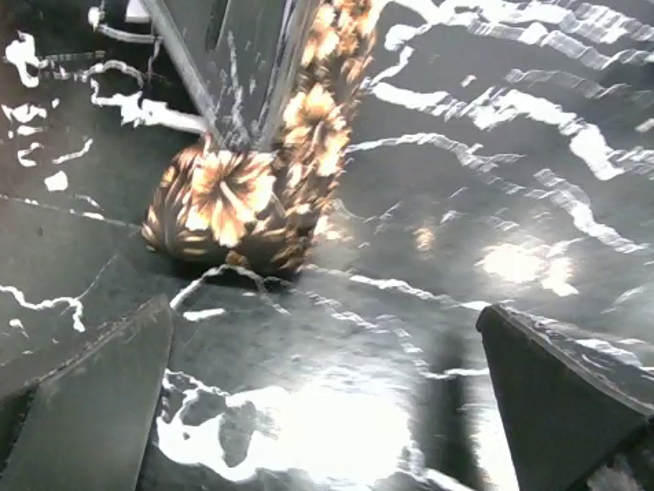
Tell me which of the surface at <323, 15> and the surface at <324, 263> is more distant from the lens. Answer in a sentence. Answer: As for the surface at <323, 15> and the surface at <324, 263>, the farther away is the surface at <323, 15>.
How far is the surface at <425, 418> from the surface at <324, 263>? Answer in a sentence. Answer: The distance of the surface at <425, 418> from the surface at <324, 263> is about 5.5 centimeters.
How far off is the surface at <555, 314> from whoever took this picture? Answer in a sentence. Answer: In this image, the depth of the surface at <555, 314> is roughly 16.9 centimeters.
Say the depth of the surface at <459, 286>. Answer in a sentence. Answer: The distance between the camera and the surface at <459, 286> comes out to 17.0 centimeters.
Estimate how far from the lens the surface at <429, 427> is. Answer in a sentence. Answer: The depth of the surface at <429, 427> is 15.1 centimeters.
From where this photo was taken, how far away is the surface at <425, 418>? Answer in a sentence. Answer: Relative to the camera, the surface at <425, 418> sits at a depth of 15.2 centimeters.
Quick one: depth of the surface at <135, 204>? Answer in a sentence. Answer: The camera is separated from the surface at <135, 204> by 17.0 centimeters.
